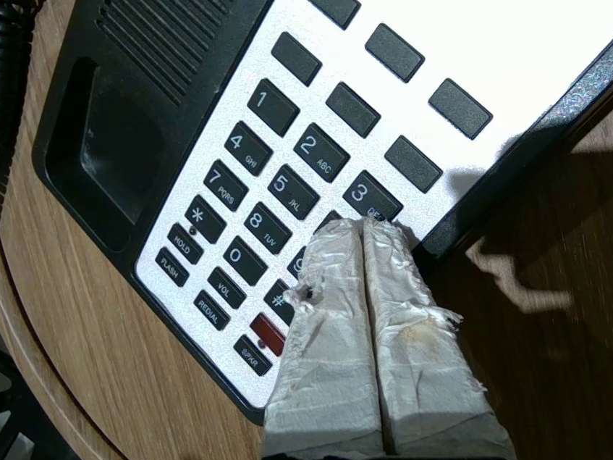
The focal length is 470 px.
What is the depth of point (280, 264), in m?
0.15
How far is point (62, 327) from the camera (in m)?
0.25
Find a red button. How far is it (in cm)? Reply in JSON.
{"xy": [268, 332], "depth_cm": 15.9}
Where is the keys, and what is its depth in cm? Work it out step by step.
Pixel: (274, 189)
Edges: (276, 175), (311, 210)
Apparent size = sqrt((311 - 276)^2 + (210 - 175)^2) = 49 px
Physical size ≈ 1.5 cm
Distance from the camera = focal length * physical size / apparent size = 470 * 1.5 / 49 = 14.4 cm
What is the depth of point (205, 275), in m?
0.17
